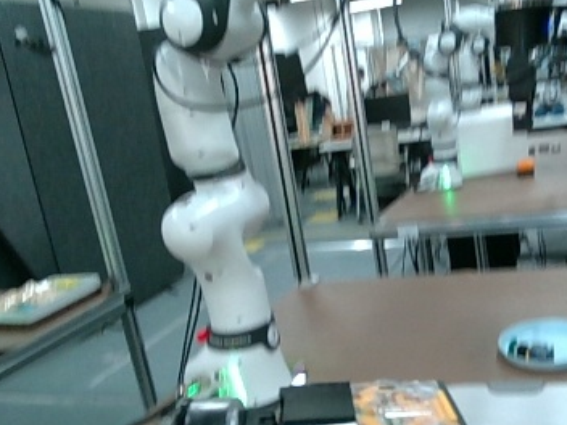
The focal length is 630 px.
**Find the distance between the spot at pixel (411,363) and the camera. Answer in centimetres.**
118.5 centimetres

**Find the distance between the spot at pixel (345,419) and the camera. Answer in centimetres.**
14.0 centimetres

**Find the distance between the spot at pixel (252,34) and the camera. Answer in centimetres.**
100.4 centimetres

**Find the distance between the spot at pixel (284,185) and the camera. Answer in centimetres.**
175.4 centimetres

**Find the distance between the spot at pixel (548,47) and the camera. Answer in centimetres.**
76.5 centimetres

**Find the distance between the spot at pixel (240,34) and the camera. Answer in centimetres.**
98.8 centimetres

